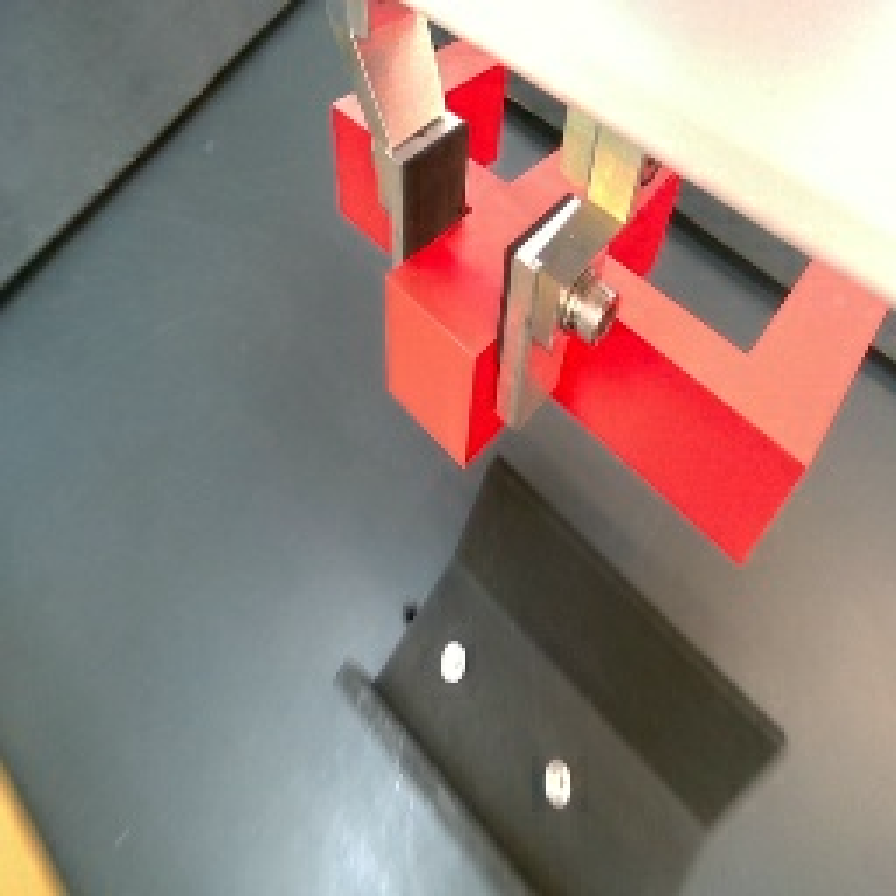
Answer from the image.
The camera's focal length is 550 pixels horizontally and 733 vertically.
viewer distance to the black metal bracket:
0.208 m
